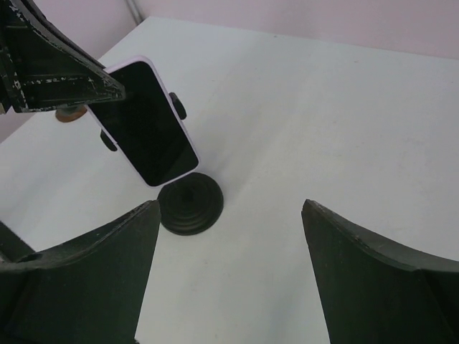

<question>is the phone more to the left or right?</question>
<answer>Left</answer>
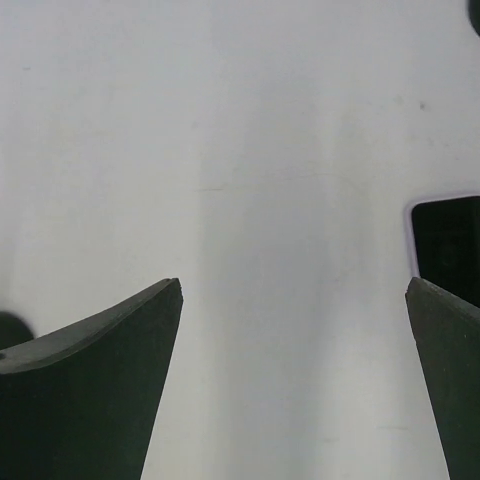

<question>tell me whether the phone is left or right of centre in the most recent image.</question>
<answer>Right</answer>
